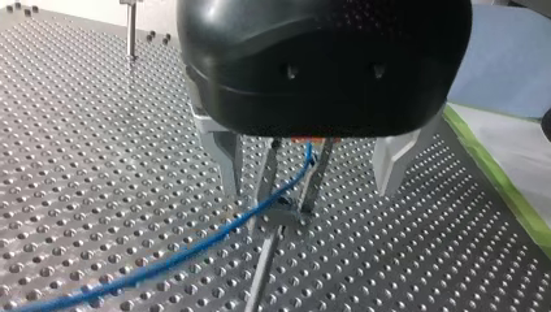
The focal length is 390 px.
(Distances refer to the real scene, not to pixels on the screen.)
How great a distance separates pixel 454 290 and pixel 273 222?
9.44 inches

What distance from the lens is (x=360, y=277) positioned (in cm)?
34.3

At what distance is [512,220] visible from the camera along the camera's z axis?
1.584 ft

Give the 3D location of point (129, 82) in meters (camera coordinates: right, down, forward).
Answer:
(-0.213, -0.121, 0.561)

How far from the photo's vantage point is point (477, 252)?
41.1 cm

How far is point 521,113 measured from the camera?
2.949ft

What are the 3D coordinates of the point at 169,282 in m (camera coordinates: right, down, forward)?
(-0.082, 0.085, 0.294)

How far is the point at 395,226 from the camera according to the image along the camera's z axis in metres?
0.416

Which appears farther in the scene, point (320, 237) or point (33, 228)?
point (320, 237)

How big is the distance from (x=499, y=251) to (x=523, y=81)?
2.366 feet

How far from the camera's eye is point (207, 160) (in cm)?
44.0

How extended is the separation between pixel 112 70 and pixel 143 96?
0.090 meters

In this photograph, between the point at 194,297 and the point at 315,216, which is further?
the point at 315,216

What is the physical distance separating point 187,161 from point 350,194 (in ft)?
0.608

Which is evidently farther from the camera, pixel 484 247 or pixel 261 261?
pixel 484 247

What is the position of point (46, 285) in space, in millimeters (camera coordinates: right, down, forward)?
(-159, 80, 270)

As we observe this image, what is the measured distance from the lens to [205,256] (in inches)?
12.73

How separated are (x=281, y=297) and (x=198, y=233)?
9.3 centimetres

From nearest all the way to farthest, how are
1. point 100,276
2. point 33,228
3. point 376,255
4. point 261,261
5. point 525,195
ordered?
point 261,261, point 100,276, point 33,228, point 376,255, point 525,195

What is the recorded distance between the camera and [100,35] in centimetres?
69.0

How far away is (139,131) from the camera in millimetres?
460

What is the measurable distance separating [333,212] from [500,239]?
195mm

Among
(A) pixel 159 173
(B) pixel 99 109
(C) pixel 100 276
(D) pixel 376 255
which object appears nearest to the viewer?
(C) pixel 100 276
